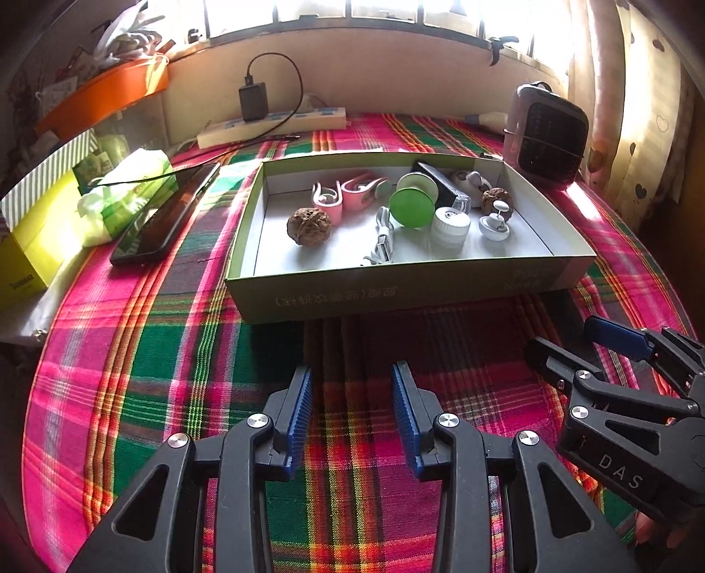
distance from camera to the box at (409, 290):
135 mm
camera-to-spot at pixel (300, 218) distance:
164 mm
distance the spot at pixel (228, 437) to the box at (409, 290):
104 mm
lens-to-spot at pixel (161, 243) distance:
179 mm
